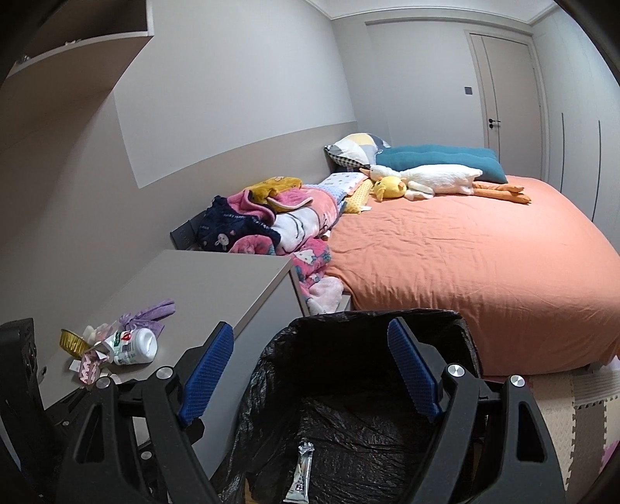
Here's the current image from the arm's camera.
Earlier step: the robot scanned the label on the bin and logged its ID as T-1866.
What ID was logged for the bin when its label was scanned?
T-1866

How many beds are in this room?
Just one

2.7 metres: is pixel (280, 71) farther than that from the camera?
no

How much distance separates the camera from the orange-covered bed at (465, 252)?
0.783 metres

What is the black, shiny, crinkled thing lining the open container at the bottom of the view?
It is a black plastic bin bag.

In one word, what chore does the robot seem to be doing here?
Cleaning

